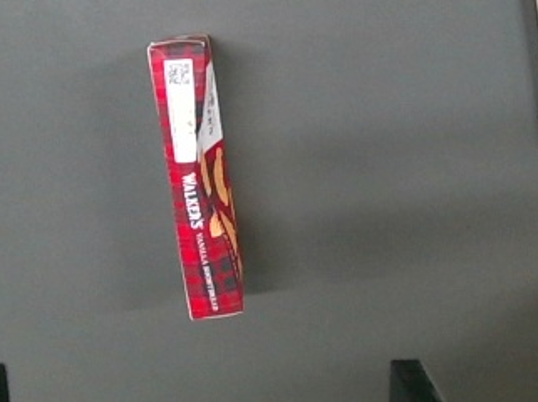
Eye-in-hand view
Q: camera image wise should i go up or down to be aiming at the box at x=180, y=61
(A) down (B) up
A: (B) up
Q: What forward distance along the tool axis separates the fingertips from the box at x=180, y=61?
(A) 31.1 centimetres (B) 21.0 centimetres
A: (A) 31.1 centimetres
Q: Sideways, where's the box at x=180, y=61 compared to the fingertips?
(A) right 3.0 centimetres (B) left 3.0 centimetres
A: (B) left 3.0 centimetres
